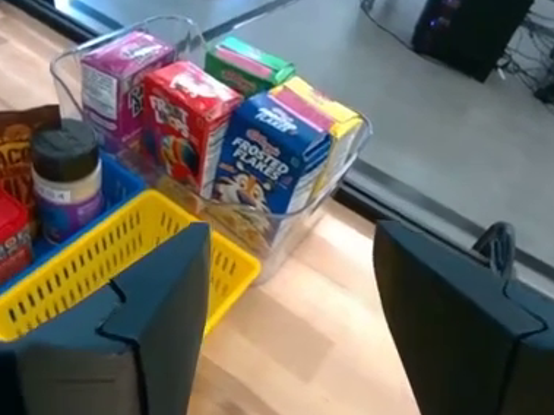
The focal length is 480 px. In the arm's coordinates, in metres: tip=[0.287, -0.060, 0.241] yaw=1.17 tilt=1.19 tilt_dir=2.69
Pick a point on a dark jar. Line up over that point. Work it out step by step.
Dark jar: pixel (66, 176)
Going straight down, the gripper lands: below the picture
Error right in the picture ≈ -0.120 m
Error up in the picture ≈ 0.163 m
Picture right, in the arm's axes = (cos(yaw), sin(yaw)) = (cos(1.17), sin(1.17)) = (0.390, 0.921)
Picture up, in the arm's axes = (-sin(yaw), cos(yaw)) = (-0.921, 0.390)
Move = error right × picture right + error up × picture up = -0.120 × (0.390, 0.921) + 0.163 × (-0.921, 0.390) = (-0.197, -0.047) m
Target = tip + move = (0.287, -0.060) + (-0.197, -0.047) = (0.090, -0.107) m
Distance to move = √((-0.197)² + (-0.047)²) = 0.203 m
Lined up before moving (within 0.02 m)? 0.203 ≥ 0.02, so no
